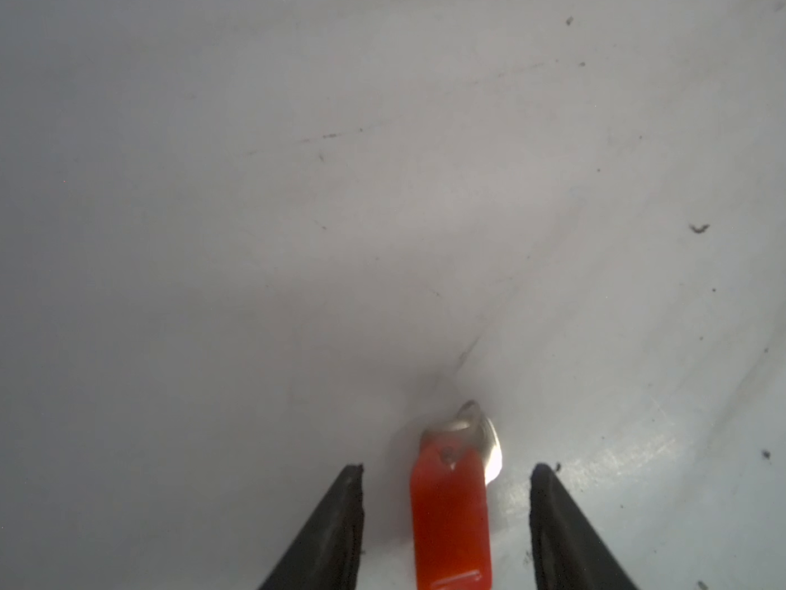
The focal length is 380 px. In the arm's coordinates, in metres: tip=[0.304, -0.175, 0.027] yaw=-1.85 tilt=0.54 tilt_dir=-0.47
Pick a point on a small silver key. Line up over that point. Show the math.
Small silver key: pixel (474, 442)
Spot straight below the gripper: (438, 465)
Error right in the image ≈ 0.011 m
Error up in the image ≈ 0.004 m
Image right, in the arm's axes = (cos(yaw), sin(yaw)) = (cos(-1.85), sin(-1.85)) = (-0.276, -0.961)
Image up, in the arm's axes = (-sin(yaw), cos(yaw)) = (0.961, -0.276)
Move = error right * image right + error up * image up = 0.011 * (-0.276, -0.961) + 0.004 * (0.961, -0.276) = (0.001, -0.012) m
Goal = tip + move = (0.304, -0.175) + (0.001, -0.012) = (0.305, -0.187) m
Length of the move = sqrt(0.001^2 + (-0.012)^2) = 0.012 m
Already lined up (within 0.02 m)? 0.012 < 0.02, so yes
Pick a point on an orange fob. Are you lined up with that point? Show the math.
Orange fob: pixel (449, 528)
Spot straight below the gripper: (438, 465)
Error right in the image ≈ 0.003 m
Error up in the image ≈ -0.016 m
Image right, in the arm's axes = (cos(yaw), sin(yaw)) = (cos(-1.85), sin(-1.85)) = (-0.276, -0.961)
Image up, in the arm's axes = (-sin(yaw), cos(yaw)) = (0.961, -0.276)
Move = error right * image right + error up * image up = 0.003 * (-0.276, -0.961) + (-0.016) * (0.961, -0.276) = (-0.016, 0.002) m
Goal = tip + move = (0.304, -0.175) + (-0.016, 0.002) = (0.288, -0.173) m
Length of the move = sqrt((-0.016)^2 + 0.002^2) = 0.016 m
Lined up (within 0.02 m)? 0.016 < 0.02, so yes
